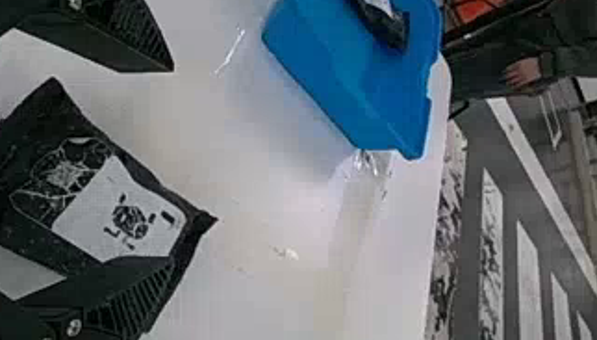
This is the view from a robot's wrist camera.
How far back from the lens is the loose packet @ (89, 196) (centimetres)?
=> 23.2 cm.
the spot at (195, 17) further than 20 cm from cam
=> Yes.
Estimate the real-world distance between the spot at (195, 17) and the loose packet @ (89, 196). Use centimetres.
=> 19.5 cm.
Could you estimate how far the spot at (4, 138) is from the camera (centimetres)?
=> 21.5 cm.
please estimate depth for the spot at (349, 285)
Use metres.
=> 0.432 m.
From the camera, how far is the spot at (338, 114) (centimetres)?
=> 44.9 cm.
